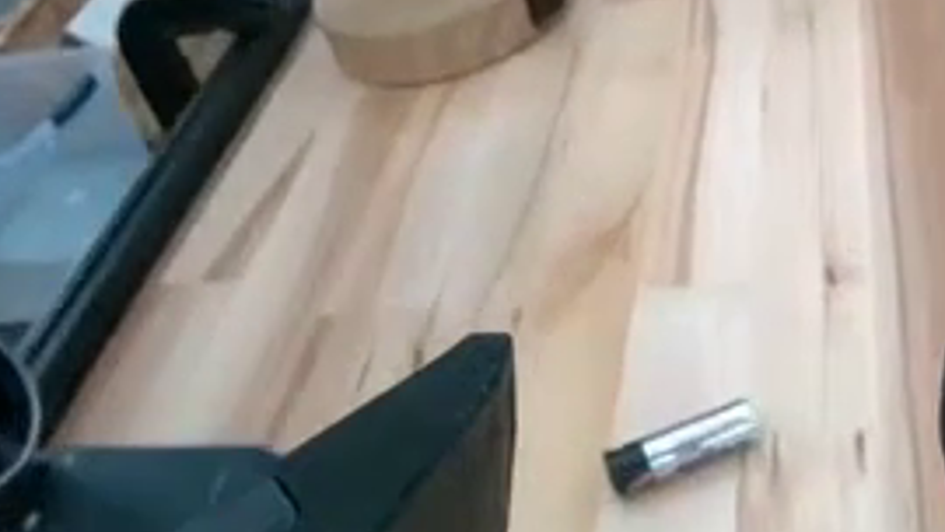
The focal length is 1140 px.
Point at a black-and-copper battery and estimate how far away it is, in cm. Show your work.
Pixel: (712, 432)
Opposite edges: (612, 475), (759, 418)
Size in the image = √((759 - 612)² + (475 - 418)²) = 158 px
Physical size ≈ 5.0 cm
Distance = focal length · physical size / size in the image = 1140 · 5.0 / 158 = 36.1 cm
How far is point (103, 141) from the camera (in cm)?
213.1
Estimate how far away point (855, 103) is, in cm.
48.4
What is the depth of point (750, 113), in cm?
49.5
